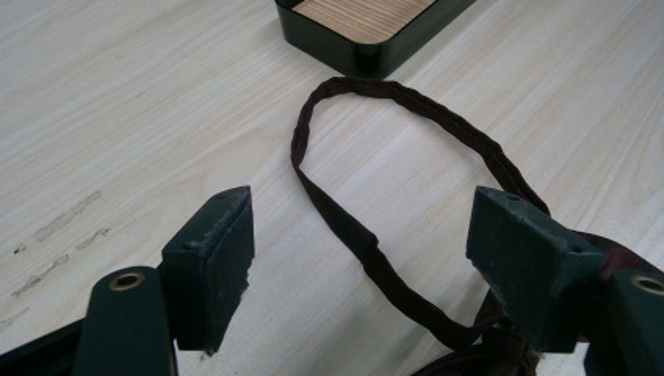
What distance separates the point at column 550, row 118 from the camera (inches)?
8.1 in.
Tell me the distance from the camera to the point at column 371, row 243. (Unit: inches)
6.6 in.
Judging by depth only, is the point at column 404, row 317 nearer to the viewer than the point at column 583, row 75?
Yes.
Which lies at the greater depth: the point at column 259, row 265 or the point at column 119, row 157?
The point at column 119, row 157.
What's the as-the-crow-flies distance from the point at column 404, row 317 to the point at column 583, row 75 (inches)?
7.8 in.
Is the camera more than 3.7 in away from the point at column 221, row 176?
Yes.
